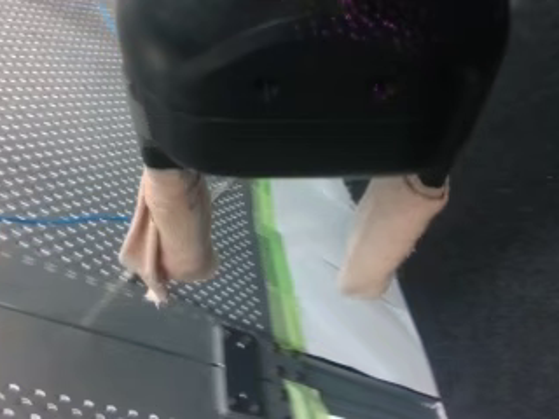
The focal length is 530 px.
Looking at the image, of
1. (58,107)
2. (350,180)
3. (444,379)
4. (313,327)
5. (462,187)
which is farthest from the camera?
(350,180)

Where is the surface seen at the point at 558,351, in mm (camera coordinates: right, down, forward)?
(368, 189, 720)

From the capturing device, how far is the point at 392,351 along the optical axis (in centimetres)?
79.9

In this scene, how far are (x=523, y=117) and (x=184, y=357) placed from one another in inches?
29.16

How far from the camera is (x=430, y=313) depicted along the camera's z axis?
3.005 feet

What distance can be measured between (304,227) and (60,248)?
448 millimetres

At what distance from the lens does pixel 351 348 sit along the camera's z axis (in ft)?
2.388

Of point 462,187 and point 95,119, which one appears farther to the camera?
point 462,187

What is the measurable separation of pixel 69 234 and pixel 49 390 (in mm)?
168

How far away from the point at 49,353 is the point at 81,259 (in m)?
0.111

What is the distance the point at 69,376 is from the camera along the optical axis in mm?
419

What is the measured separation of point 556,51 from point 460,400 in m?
0.609

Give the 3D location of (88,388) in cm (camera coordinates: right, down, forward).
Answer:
(-15.6, 14.6, 42.4)

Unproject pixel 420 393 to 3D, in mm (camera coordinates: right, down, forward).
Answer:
(202, 266, 772)

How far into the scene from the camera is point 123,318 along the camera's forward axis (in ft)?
1.620

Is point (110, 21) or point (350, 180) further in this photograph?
point (350, 180)

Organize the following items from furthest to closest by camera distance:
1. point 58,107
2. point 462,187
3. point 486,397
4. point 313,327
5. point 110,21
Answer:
1. point 462,187
2. point 110,21
3. point 486,397
4. point 313,327
5. point 58,107

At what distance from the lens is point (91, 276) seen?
50.3 centimetres

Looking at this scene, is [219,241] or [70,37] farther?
[70,37]

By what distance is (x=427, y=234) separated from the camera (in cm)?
101.1

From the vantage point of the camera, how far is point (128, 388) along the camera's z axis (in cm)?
44.8

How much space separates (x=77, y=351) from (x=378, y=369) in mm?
441

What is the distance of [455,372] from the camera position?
814 mm
